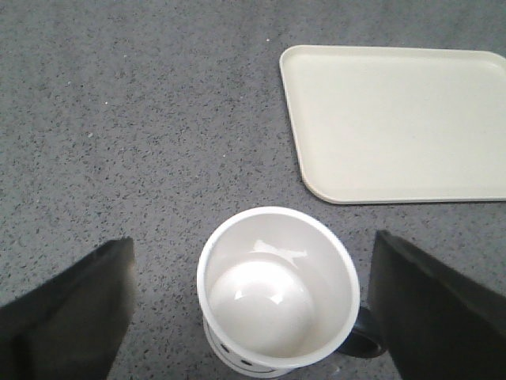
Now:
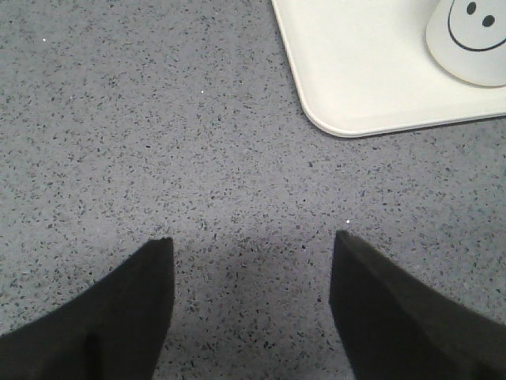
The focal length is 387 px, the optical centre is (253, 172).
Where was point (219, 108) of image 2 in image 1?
[236, 169]
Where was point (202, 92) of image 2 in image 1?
[224, 156]
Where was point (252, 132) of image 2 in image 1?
[260, 191]
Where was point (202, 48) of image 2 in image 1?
[227, 122]
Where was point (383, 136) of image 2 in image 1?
[363, 206]
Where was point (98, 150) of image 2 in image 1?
[139, 191]
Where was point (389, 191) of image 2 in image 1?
[365, 250]
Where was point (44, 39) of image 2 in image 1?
[106, 103]
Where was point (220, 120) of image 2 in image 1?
[236, 179]
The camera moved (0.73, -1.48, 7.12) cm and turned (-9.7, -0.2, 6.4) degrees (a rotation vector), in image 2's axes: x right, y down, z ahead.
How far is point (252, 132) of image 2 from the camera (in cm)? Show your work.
Match in image 1: (260, 191)
Lens distortion: small
With the camera's turn undone = (260, 191) rotated by (9.7, 0.2, -6.4) degrees = (260, 124)
Disparity in x = 260 - 252 = 8 px, too small to triangulate
Depth ~ 28.4 cm
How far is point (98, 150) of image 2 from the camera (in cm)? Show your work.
Match in image 1: (139, 191)
Lens distortion: small
With the camera's turn undone = (139, 191) rotated by (9.7, 0.2, -6.4) degrees = (139, 138)
Disparity in x = 139 - 98 = 41 px
Pixels from centre = 139 - 253 = -114 px
Depth = (focal length * move right - pixels from centre * move ahead) / disparity = (387 * 0.73 - (-114) * 7.12) / 41 = (282.51 - (-811.68)) / 41 = 1094.19 / 41 = 26.7 cm
